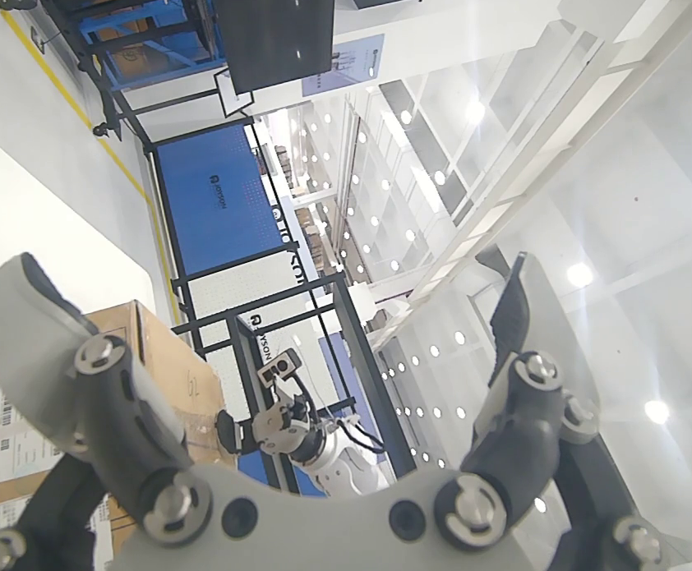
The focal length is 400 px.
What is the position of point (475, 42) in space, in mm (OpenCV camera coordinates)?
(1470, -2726, 4171)

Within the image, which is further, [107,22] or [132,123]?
[132,123]

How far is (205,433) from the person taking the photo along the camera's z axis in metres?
0.488

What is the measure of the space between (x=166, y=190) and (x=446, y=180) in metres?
5.541

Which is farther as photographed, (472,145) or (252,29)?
(472,145)

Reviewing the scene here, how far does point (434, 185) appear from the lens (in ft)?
25.064

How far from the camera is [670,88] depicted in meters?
5.145

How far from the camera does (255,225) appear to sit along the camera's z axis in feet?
11.853

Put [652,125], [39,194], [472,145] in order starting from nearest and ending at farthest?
[39,194], [652,125], [472,145]

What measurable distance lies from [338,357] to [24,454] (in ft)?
10.661

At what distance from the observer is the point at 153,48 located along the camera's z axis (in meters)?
2.864

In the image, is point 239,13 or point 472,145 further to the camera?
point 472,145

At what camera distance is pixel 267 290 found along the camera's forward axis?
11.408 ft

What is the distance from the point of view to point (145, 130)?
357.1cm

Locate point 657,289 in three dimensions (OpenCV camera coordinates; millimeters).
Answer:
(4643, 67, 5929)

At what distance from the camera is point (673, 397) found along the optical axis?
5.904 meters

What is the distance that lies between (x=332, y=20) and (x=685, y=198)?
5547 millimetres

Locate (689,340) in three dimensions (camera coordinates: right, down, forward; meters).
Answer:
(4.783, 0.773, 5.560)

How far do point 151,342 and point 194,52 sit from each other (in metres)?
3.416

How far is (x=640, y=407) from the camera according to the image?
6.405m

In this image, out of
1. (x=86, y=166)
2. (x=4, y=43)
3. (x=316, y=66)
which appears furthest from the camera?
(x=316, y=66)

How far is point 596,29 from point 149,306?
18.370 feet

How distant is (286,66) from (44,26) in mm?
1605
